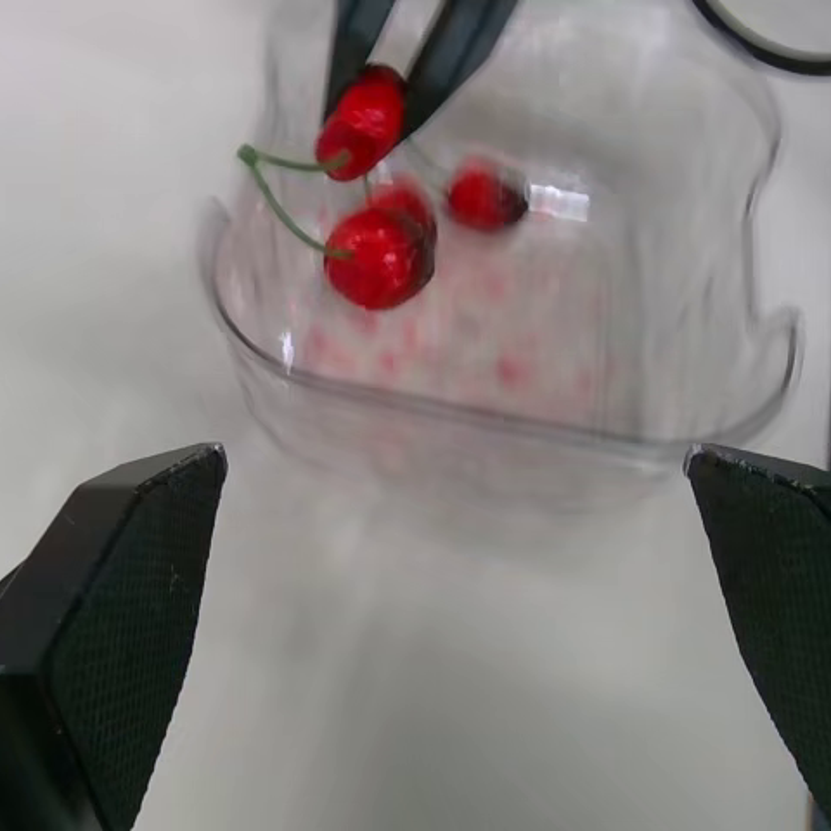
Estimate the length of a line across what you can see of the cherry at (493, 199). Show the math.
Actual span ≈ 3.2 cm
Opposite edges: (450, 182), (526, 213)
Apparent span = sqrt((526 - 450)^2 + (213 - 182)^2) = 82 px
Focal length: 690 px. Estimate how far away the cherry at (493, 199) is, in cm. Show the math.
Depth = focal length * actual span / apparent span = 690 * 3.2 / 82 = 26.9 cm
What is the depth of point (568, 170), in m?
0.285
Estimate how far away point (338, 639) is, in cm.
19.6
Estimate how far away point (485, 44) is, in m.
0.177
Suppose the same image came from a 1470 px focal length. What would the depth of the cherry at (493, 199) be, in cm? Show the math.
Depth = focal length * actual span / apparent span = 1470 * 3.2 / 82 = 57.4 cm
